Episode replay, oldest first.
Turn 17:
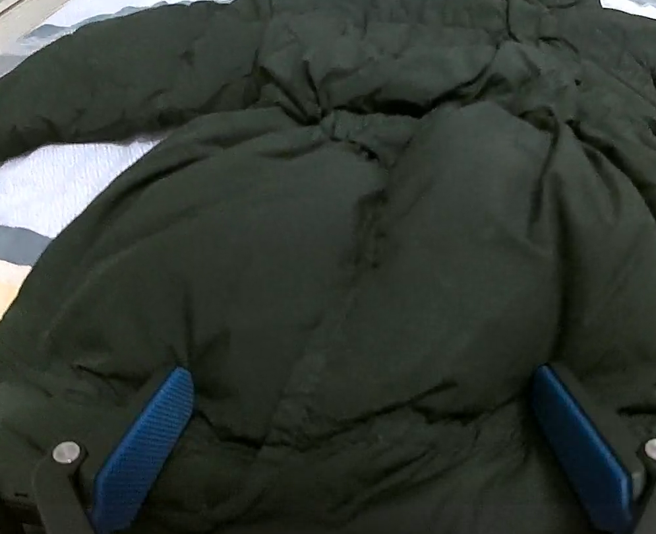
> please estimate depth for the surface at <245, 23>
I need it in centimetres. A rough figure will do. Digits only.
28
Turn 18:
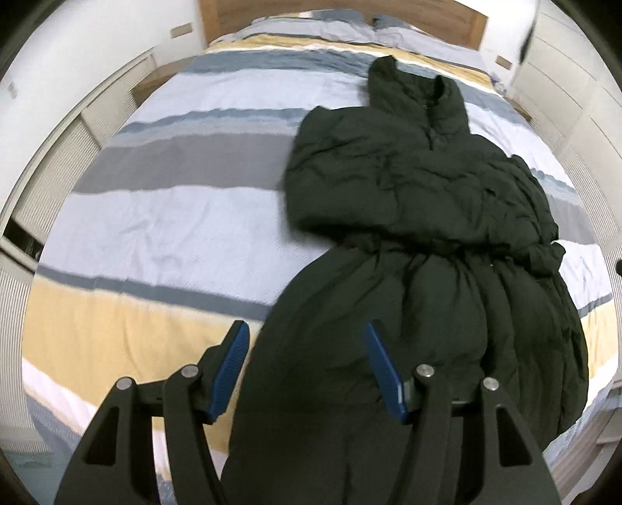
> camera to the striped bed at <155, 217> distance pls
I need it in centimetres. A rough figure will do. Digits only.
32
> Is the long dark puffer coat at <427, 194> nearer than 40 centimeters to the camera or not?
Yes
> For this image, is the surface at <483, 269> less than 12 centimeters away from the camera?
No
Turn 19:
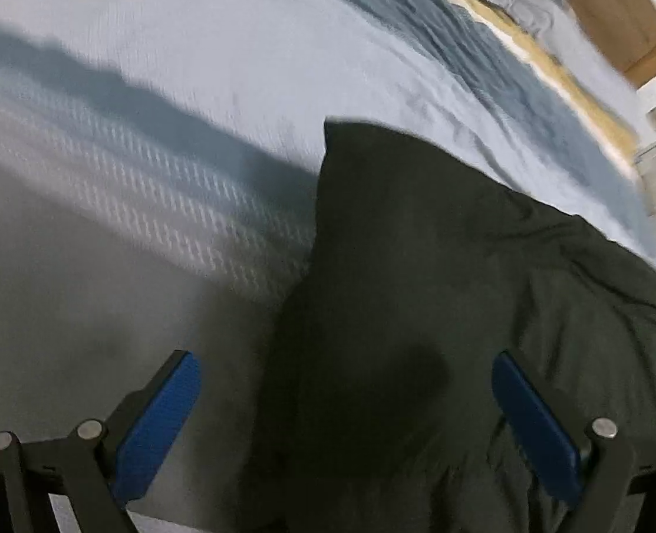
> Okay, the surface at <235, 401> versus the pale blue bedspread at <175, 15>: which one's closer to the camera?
surface at <235, 401>
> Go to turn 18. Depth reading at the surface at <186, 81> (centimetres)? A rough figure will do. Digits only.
56
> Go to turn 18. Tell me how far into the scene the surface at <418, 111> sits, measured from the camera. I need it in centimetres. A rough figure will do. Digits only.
41
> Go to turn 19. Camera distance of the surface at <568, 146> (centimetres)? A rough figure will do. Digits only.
60
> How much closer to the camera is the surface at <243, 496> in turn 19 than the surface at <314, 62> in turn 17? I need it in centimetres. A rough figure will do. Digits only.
3
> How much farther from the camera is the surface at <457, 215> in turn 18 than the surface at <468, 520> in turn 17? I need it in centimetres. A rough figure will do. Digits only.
16
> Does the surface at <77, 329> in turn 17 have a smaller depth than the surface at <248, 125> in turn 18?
Yes
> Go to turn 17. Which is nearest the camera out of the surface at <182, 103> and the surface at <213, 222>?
surface at <213, 222>
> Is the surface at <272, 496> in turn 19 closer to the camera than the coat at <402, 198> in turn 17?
No
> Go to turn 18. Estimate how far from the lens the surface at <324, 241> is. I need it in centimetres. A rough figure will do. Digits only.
32
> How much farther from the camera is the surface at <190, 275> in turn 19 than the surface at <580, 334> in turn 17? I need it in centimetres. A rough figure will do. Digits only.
12
